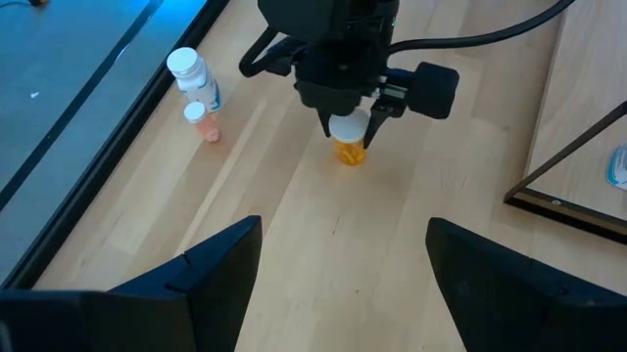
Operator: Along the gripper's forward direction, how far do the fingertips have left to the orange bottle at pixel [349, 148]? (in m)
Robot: Approx. 0.262 m.
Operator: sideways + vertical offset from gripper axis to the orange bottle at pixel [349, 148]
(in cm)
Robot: Move the gripper 2.7 cm to the right and 3.7 cm down.
